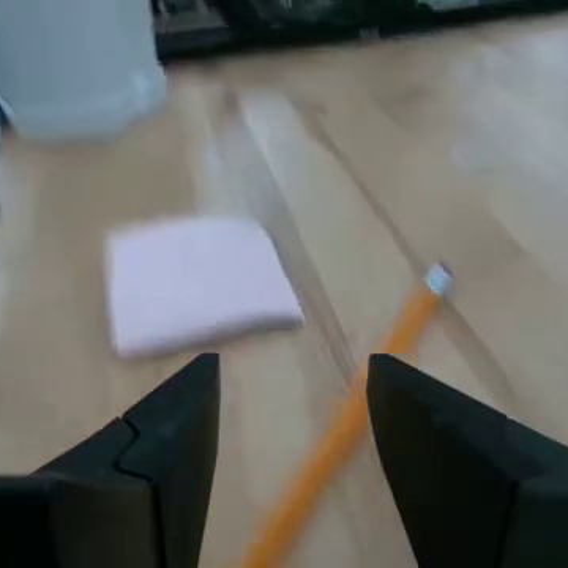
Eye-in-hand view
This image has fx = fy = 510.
Input: To line the tool tip up with the orange pencil at x=270, y=546, do you move up or down in the image? Tell me briefly.
Output: Down, in its own frame.
Input: Forward distance along the tool axis, fingertips to the orange pencil at x=270, y=546 (mm)? Tell me briefly.
Output: About 8 mm along the axis.
